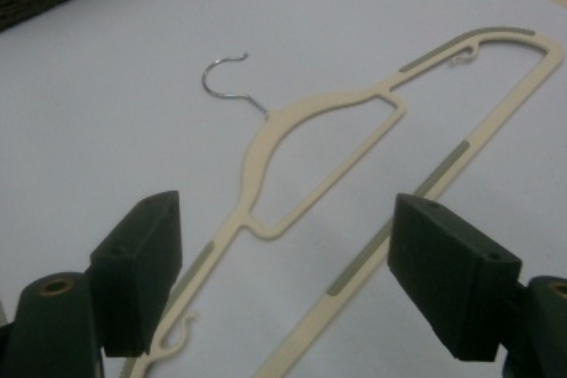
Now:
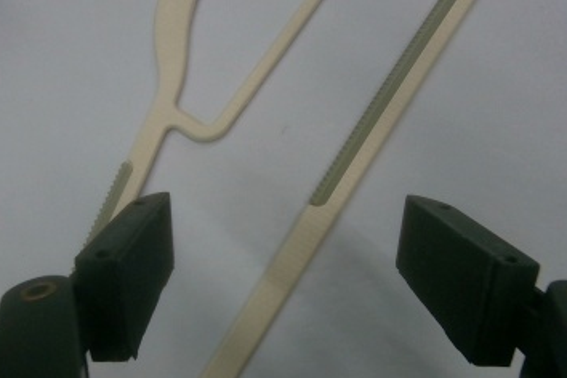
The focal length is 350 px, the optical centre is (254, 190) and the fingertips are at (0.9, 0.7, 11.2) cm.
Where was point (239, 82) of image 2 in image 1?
[293, 206]
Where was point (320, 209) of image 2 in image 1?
[333, 298]
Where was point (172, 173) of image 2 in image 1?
[239, 257]
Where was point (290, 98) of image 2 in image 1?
[325, 223]
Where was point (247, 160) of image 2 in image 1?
[289, 258]
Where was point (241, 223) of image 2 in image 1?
[278, 299]
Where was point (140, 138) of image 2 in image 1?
[222, 229]
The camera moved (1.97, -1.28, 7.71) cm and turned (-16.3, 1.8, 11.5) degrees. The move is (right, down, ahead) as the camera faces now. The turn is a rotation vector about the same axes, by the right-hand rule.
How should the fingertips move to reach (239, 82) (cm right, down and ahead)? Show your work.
Same point in image 1: (293, 206)
Lens distortion: small
Without the rotation = (293, 206) rotated by (16.3, -1.8, -11.5) degrees = (275, 98)
Parallax in x = 275 - 239 = 36 px
Pixels from centre = 275 - 254 = 21 px
Depth = (focal length * move right - pixels from centre * move ahead) / parallax = (350 * 1.97 - 21 * 7.71) / 36 = (689.5 - 161.91) / 36 = 527.59 / 36 = 14.7 cm
Right of the camera = (x - centre x) * depth / focal length = (239 - 254) * 14.7 / 350 = -0.6 cm
Down from the camera = (y - centre y) * depth / focal length = (82 - 190) * 14.7 / 350 = -4.5 cm
From the fingertips = (right, down, depth) - fingertips = (-0.6, -4.5, 14.7) - (0.9, 0.7, 11.2) = (-1.5, -5.2, 3.5) cm
Between the fingers? no
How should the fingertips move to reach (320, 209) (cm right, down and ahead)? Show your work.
Same point in image 1: (333, 298)
Lens distortion: small
Without the rotation = (333, 298) rotated by (16.3, -1.8, -11.5) degrees = (328, 180)
Parallax in y = 180 - 209 = -29 px
Pixels from centre = 180 - 190 = -10 px
Depth = (focal length * move down - pixels from centre * move ahead) / parallax = (350 * (-1.28) - (-10) * 7.71) / (-29) = (-448 - (-77.1)) / (-29) = -370.9 / (-29) = 12.8 cm
Right of the camera = (x - centre x) * depth / focal length = (320 - 254) * 12.8 / 350 = 2.4 cm
Down from the camera = (y - centre y) * depth / focal length = (209 - 190) * 12.8 / 350 = 0.7 cm
From the fingertips = (right, down, depth) - fingertips = (2.4, 0.7, 12.8) - (0.9, 0.7, 11.2) = (1.5, 0.0, 1.6) cm
Between the fingers? maybe
